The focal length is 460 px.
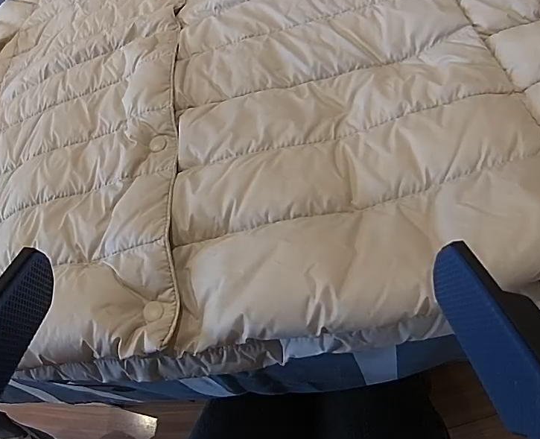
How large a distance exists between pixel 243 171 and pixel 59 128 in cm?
15.1

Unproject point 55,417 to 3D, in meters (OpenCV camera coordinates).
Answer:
(-0.545, 0.557, 1.052)

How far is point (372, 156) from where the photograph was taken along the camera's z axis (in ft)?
0.68

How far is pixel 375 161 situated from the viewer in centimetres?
20.4

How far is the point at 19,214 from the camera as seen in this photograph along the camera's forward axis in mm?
258

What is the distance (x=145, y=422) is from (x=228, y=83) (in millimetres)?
964

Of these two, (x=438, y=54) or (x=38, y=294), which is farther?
(x=438, y=54)

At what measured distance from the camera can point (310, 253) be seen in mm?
189

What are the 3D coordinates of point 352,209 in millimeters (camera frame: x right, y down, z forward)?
(36, -4, 198)

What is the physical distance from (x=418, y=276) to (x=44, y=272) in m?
0.13

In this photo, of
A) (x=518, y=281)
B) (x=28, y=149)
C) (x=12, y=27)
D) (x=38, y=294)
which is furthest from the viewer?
(x=12, y=27)

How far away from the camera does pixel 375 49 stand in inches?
9.58

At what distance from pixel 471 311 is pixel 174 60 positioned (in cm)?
25.1

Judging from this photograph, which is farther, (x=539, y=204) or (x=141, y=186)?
(x=141, y=186)

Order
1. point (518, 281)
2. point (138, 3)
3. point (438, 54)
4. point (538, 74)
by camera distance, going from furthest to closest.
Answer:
point (138, 3) > point (438, 54) > point (538, 74) > point (518, 281)

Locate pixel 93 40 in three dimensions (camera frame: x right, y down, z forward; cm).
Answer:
(-14.4, -14.1, 33.3)

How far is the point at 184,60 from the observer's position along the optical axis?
11.10 inches

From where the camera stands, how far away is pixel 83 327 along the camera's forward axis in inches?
7.81

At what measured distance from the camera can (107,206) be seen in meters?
0.24

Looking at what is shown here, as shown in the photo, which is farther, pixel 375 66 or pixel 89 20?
pixel 89 20

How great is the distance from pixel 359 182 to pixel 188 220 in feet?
0.27

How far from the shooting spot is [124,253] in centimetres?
21.7

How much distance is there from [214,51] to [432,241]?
0.19 m
